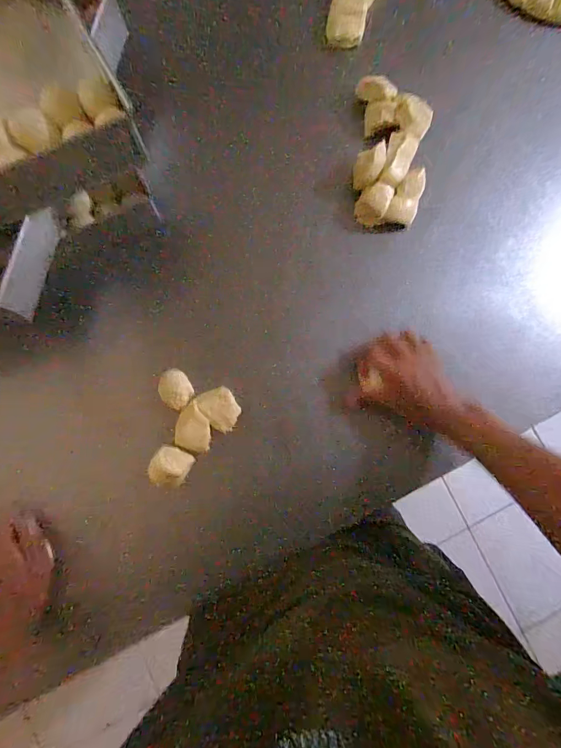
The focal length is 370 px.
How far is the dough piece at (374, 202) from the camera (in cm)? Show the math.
Edges: (384, 183), (363, 226)
Actual size ≈ 6.8 cm
Apparent size = √((384 − 363)² + (226 − 183)²) = 48 px
Distance = focal length × actual size ÷ apparent size = 370 × 6.8 ÷ 48 = 52.4 cm
